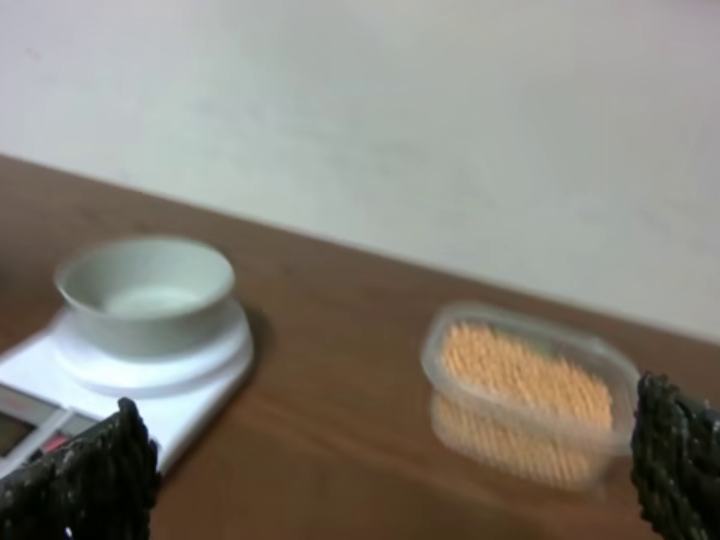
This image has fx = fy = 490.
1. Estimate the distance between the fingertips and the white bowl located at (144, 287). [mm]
377mm
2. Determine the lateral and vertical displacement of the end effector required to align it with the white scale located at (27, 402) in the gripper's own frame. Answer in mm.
left by 232mm; down by 142mm
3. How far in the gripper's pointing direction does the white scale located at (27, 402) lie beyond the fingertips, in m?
0.179m
